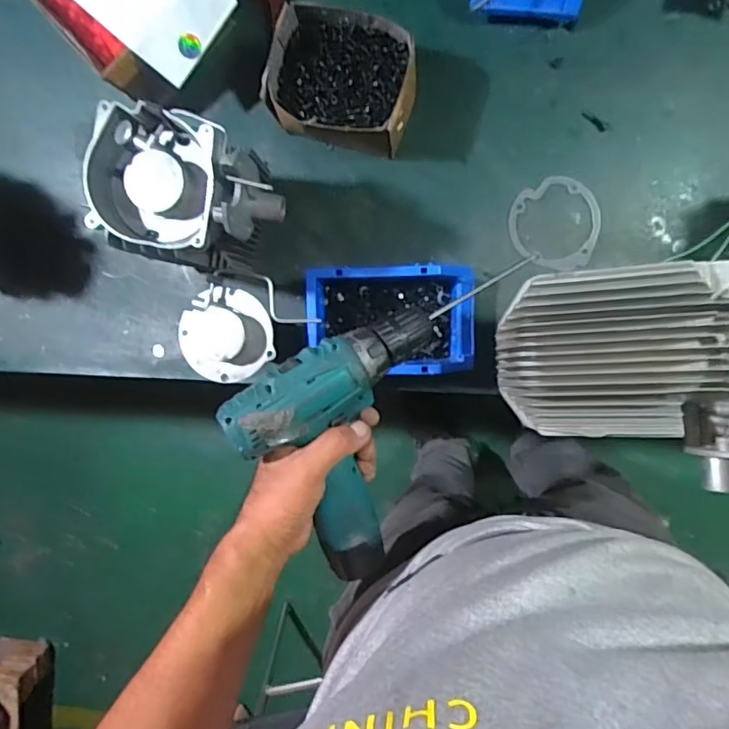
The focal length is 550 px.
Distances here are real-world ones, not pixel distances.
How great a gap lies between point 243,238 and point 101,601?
149.1cm

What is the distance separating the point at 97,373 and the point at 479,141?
545 millimetres

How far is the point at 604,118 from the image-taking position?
1.999 feet

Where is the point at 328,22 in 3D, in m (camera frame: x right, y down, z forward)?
(-0.037, -0.353, 0.564)

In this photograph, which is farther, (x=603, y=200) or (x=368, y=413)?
(x=603, y=200)

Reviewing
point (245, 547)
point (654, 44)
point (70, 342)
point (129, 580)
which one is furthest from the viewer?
point (129, 580)

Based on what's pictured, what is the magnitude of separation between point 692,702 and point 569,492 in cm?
54.6

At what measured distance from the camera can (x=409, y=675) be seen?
0.784ft

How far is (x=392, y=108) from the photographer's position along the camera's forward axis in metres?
0.55

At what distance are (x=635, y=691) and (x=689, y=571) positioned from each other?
13.4cm

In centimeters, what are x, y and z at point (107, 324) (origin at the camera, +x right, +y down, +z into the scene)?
(-32.2, -5.0, 68.3)

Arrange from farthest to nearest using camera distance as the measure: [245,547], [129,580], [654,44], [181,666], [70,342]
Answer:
[129,580], [70,342], [654,44], [245,547], [181,666]

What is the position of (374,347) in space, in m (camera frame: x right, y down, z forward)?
(0.008, -0.013, 0.431)

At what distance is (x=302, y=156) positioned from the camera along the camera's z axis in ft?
2.09

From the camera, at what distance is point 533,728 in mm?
199

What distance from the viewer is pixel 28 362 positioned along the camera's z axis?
0.70 metres

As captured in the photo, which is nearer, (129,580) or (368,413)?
(368,413)

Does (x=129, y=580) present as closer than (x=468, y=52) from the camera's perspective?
No

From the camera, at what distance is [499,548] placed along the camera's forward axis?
340 millimetres

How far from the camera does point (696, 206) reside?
2.009ft

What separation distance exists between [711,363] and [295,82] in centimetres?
47.8

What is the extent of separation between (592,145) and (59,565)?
5.343 ft

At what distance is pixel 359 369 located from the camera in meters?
0.42
